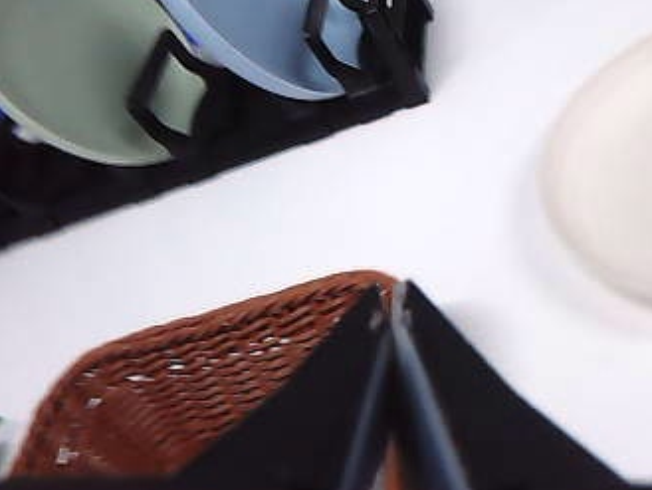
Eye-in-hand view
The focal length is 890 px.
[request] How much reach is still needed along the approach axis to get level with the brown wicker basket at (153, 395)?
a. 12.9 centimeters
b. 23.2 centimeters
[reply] b. 23.2 centimeters
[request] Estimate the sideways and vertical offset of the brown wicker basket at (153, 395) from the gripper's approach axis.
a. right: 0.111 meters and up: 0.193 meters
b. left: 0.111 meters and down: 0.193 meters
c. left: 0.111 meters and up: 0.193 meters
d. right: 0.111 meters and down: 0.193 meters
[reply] b. left: 0.111 meters and down: 0.193 meters
